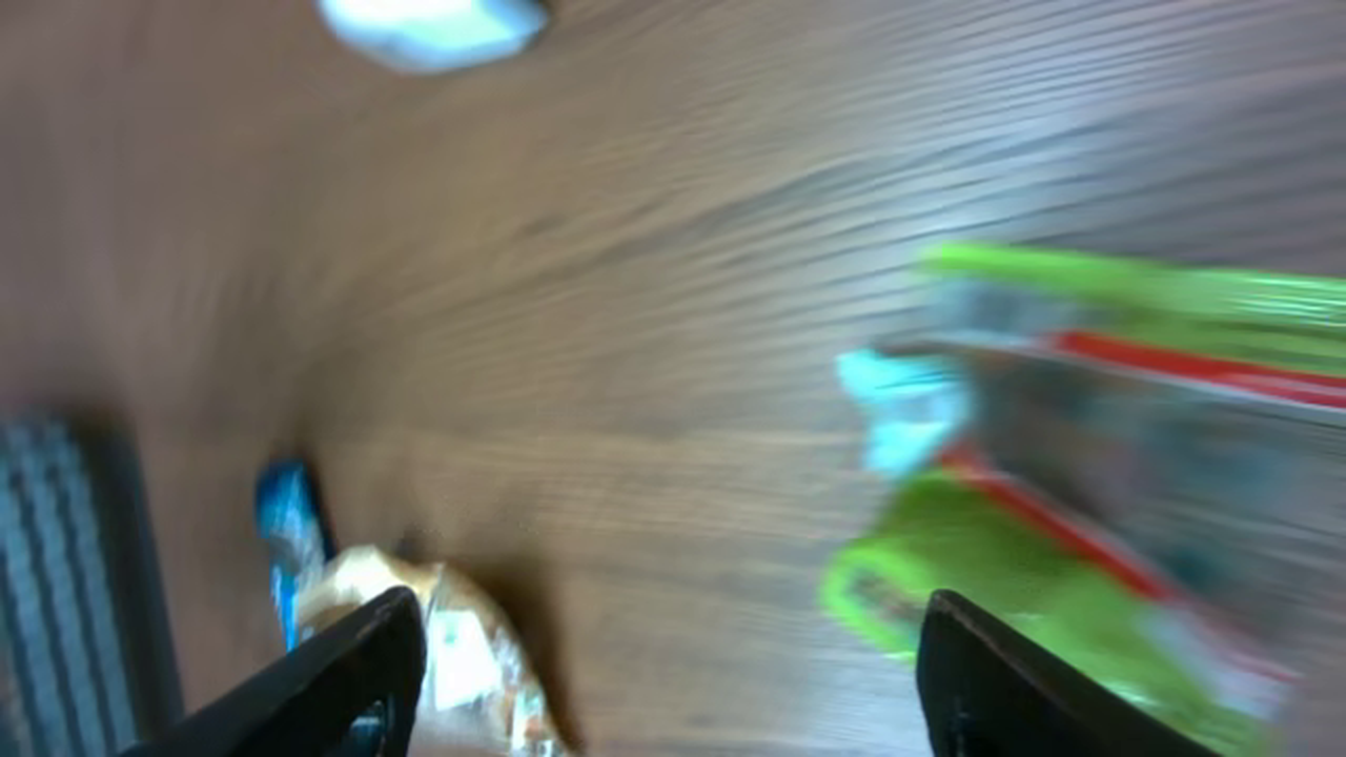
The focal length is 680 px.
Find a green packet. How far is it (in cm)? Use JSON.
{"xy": [1254, 316], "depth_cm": 24.0}
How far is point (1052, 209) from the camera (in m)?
0.26
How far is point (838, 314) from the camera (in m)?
0.31
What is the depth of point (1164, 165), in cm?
24.5
